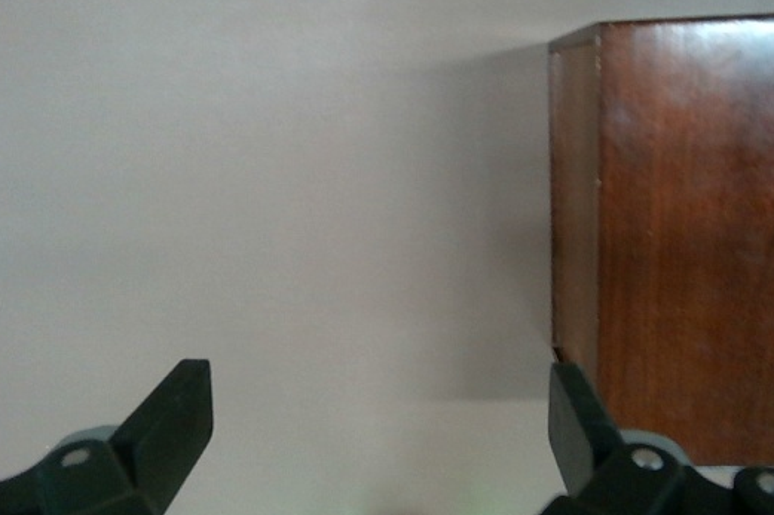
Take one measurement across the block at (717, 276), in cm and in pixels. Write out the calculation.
True size ≈ 33.5 cm
Endpoints: (717, 18), (717, 462)
Size in the image = 462 − 18 = 444 px
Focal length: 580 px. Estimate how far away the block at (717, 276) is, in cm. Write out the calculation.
Depth = focal length × true size ÷ size in the image = 580 × 33.5 ÷ 444 = 43.8 cm
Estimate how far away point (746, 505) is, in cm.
9.4
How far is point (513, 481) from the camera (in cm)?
68.7
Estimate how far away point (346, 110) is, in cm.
63.2
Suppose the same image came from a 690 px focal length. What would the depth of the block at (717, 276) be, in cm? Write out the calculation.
Depth = focal length × true size ÷ size in the image = 690 × 33.5 ÷ 444 = 52.1 cm
